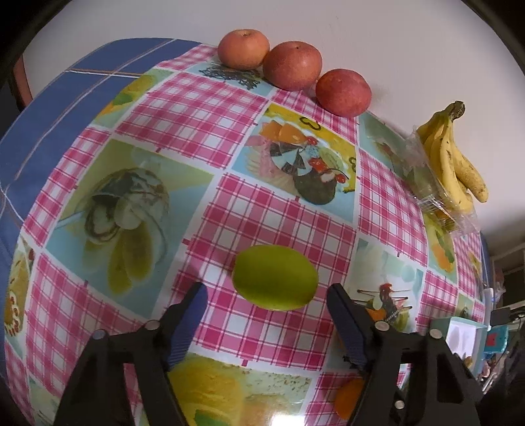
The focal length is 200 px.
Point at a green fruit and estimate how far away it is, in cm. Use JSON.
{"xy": [274, 277], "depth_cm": 10.3}
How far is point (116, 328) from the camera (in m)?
0.093
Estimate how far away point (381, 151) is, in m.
0.236
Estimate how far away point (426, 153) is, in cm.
18.0
